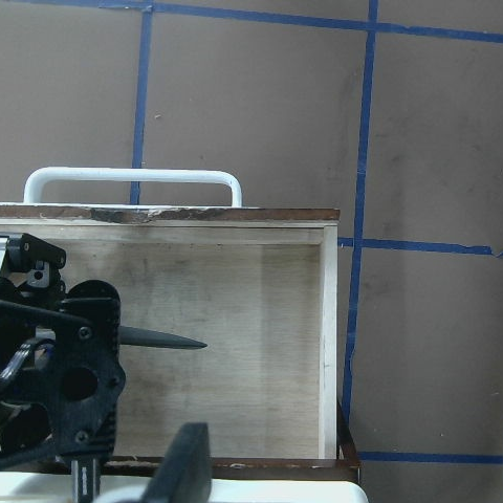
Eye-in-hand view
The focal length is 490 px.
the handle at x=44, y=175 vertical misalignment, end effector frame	up by 95 mm
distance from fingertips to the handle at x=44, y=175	330 mm
